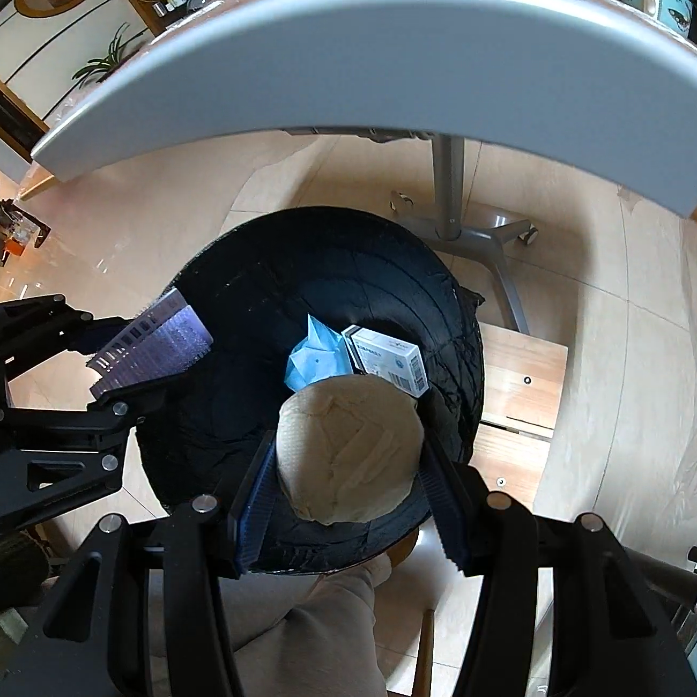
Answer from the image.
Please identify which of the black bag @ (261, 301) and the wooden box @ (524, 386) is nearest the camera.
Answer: The black bag.
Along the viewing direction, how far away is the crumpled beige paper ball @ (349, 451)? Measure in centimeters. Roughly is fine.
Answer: 10 centimeters.
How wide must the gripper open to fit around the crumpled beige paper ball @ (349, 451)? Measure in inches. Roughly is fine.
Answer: 2 inches.
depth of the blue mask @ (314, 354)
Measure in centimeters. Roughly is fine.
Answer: 30 centimeters.
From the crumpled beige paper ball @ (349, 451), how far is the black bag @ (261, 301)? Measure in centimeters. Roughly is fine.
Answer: 21 centimeters.
